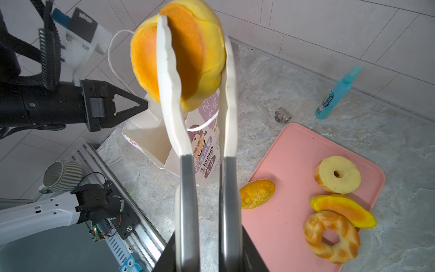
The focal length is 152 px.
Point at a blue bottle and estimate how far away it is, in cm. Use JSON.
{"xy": [336, 98], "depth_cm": 39.5}
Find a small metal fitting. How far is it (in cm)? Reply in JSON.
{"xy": [282, 115], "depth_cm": 48.4}
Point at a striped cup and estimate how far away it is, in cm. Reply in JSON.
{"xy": [61, 175], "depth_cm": 51.2}
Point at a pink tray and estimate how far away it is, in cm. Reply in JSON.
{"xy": [294, 153], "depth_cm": 45.7}
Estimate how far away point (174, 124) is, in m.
0.08
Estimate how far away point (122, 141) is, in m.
0.61
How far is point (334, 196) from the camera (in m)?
0.37
